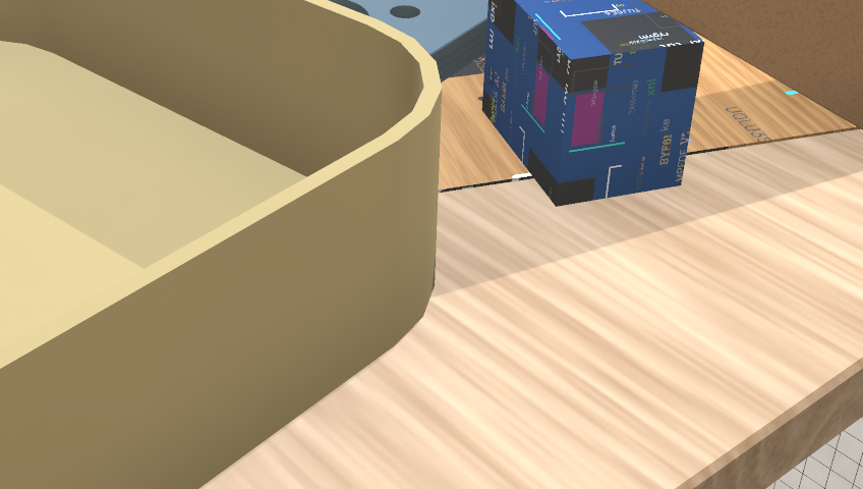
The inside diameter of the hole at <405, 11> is 1.3 centimeters.
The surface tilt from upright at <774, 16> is 0 deg.
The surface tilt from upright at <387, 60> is 0 deg.
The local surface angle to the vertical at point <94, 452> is 0 deg.
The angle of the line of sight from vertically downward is 55 deg.
